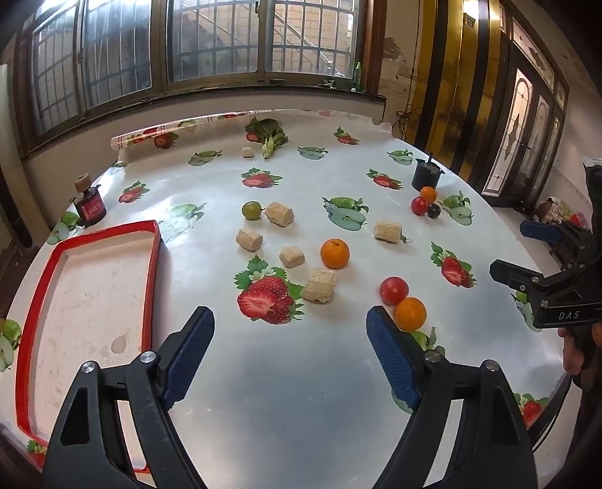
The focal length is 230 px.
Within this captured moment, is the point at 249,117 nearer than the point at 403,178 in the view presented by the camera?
No

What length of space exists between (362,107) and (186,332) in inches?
60.17

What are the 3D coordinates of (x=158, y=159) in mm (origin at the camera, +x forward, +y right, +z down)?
(506, -340, -228)

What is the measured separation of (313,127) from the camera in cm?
62.2

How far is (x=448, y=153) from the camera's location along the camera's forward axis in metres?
1.093

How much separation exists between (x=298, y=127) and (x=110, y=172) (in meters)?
0.540

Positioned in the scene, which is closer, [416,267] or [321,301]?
[321,301]

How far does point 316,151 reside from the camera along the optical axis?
0.548 m

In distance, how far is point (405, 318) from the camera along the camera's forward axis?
0.651ft

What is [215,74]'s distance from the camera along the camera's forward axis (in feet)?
3.654

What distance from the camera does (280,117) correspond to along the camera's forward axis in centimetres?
58.0

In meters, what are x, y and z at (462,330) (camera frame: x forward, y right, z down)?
(0.203, 0.204, 0.098)

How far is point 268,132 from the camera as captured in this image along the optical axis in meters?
0.564

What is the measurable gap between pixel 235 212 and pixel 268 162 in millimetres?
195

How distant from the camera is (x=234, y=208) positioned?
347mm

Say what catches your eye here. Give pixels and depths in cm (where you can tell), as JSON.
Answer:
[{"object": "red-rimmed tray", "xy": [150, 271], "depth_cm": 21.6}, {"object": "green fruit", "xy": [252, 209], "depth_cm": 31.5}, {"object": "small red jar", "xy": [90, 205]}, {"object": "orange", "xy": [334, 253], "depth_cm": 25.5}, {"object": "red tomato", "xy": [393, 289], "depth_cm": 22.0}]

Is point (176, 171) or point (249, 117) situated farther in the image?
point (249, 117)

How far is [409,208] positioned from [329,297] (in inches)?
10.67
